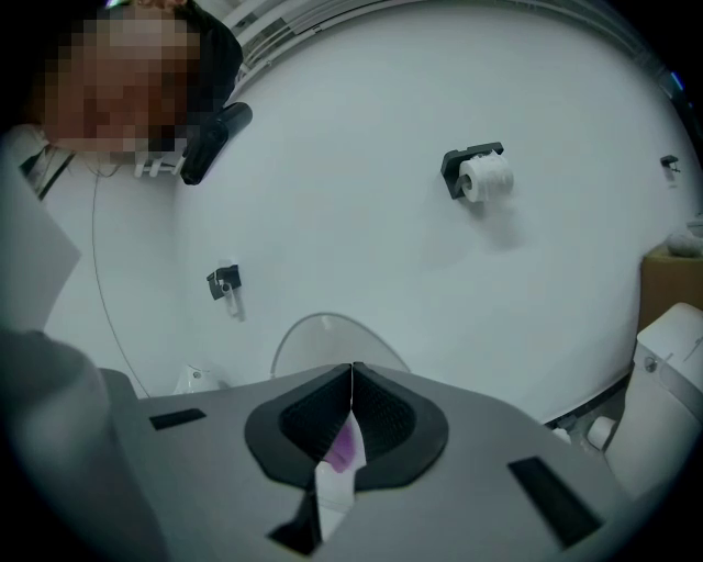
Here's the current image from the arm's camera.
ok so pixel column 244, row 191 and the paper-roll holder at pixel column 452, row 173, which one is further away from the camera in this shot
Pixel column 244, row 191
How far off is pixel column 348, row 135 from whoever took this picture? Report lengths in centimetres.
47.4 cm
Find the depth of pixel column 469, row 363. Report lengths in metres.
0.423 m
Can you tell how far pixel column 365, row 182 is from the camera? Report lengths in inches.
18.8 in
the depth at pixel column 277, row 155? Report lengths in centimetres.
58.7 cm
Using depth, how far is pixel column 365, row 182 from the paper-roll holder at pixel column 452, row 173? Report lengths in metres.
0.259 m
